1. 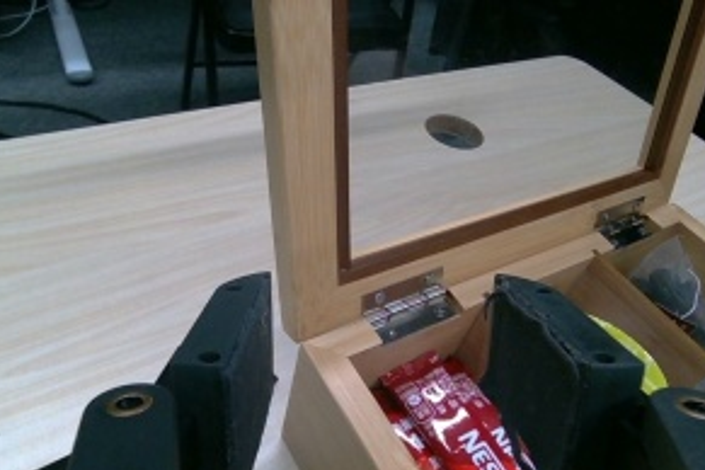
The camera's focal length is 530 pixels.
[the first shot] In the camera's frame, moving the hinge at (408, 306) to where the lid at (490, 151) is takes 34 mm to the right, 61 mm up and 7 mm forward.
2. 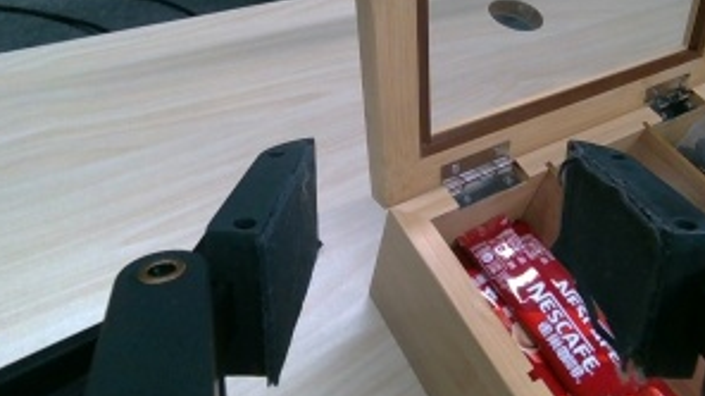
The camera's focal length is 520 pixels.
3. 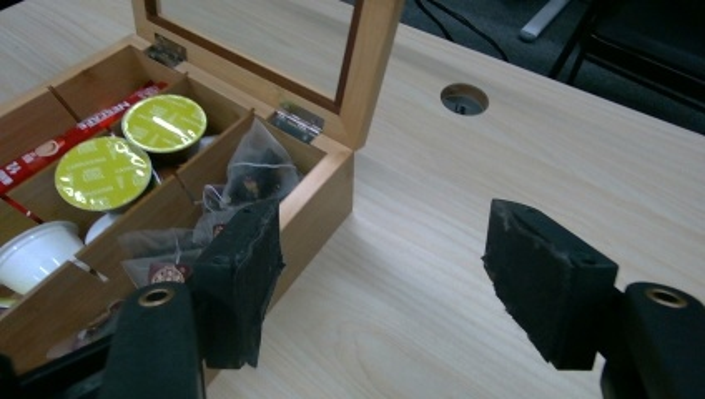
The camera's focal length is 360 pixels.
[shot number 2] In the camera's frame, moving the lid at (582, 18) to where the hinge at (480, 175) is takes 50 mm to the left, 73 mm down and 14 mm back.
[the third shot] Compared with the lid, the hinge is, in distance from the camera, closer.
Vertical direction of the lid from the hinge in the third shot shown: up
